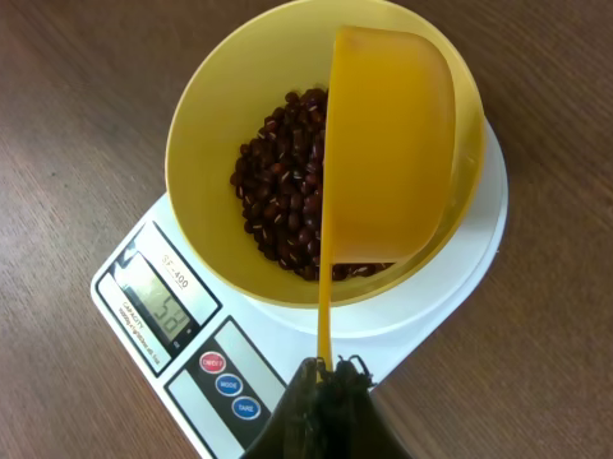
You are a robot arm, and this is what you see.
Q1. Pixel 198,50 or pixel 312,134, which one's closer?
A1. pixel 312,134

Q2. Pixel 129,77 or pixel 455,281, which one's closer?
A2. pixel 455,281

Q3. Pixel 309,198 or pixel 367,175, which one's closer?
A3. pixel 367,175

Q4. Could you work out the distance between pixel 309,198 and pixel 598,226?
A4. about 143 millimeters

Q5. I want to know how far pixel 598,226 is from the camera.
A5. about 194 millimeters

